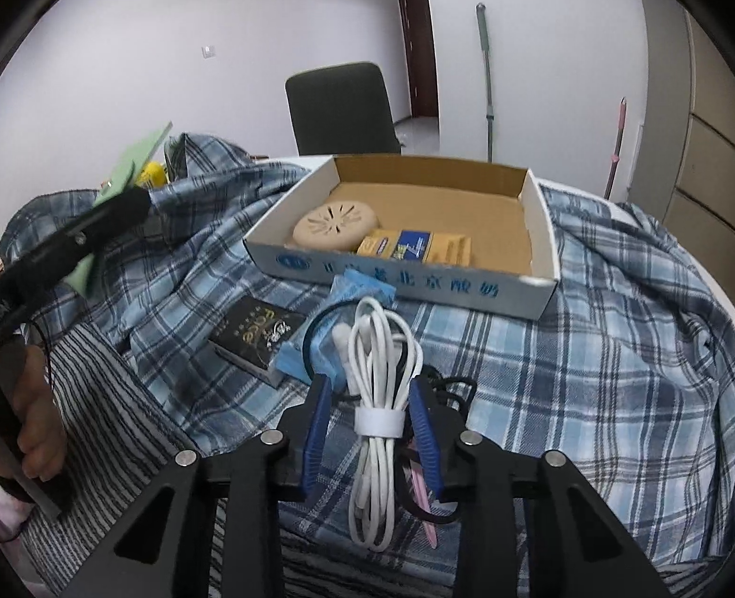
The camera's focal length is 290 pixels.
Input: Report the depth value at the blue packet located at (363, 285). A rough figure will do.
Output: Roughly 18 cm from the viewpoint.
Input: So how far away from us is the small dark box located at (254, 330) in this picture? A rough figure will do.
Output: About 18 cm from the camera.
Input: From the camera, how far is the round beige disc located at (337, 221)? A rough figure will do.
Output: Maybe 27 cm.
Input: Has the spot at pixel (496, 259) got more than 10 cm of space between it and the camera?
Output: Yes.
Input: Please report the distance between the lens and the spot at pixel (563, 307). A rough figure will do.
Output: 18 cm, roughly.
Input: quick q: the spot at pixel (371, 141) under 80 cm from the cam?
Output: No.
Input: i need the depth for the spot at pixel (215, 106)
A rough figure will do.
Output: It's 133 cm away.
